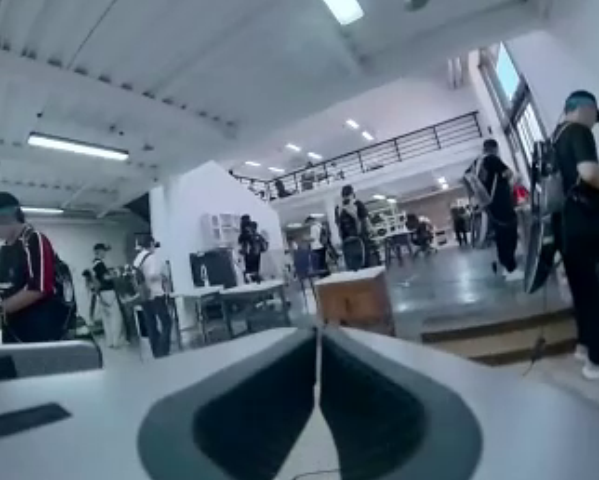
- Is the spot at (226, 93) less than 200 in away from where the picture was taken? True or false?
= True.
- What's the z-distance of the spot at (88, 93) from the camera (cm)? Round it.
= 196
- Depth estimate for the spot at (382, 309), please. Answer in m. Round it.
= 2.37
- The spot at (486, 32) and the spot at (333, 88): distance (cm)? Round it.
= 160
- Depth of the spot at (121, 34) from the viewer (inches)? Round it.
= 60
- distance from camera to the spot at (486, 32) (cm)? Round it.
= 178
